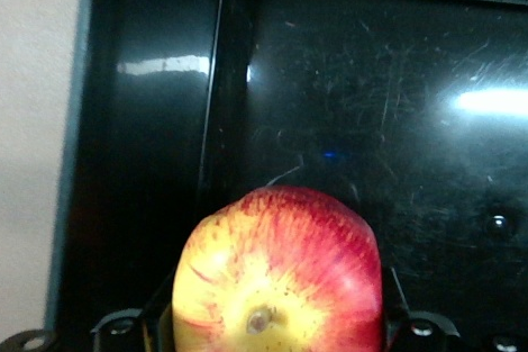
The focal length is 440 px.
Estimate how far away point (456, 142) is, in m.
0.211
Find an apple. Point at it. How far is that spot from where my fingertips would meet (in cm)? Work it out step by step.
Where the fingertips would meet: at (284, 309), depth ≈ 16.4 cm
Apple: at (279, 286), depth ≈ 11.9 cm
Ahead = object depth - fingertip depth = 11.9 - 16.4 = -4.5 cm
Right of the fingertips ≈ 0.2 cm
Down from the fingertips ≈ -2.3 cm
Straight-line distance = √(ahead² + right² + down²) = √((-4.5)² + 0.2² + (-2.3)²) = 5.1 cm
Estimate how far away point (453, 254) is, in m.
0.211
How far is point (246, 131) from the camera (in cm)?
21.8
